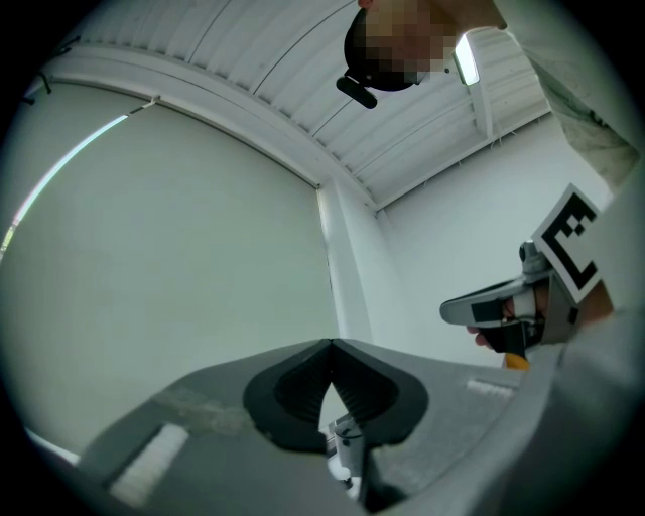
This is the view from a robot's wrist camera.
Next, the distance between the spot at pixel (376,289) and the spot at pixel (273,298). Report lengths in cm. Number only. 71.2
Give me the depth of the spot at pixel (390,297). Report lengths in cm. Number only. 120.7
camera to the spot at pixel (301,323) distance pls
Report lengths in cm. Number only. 72.7
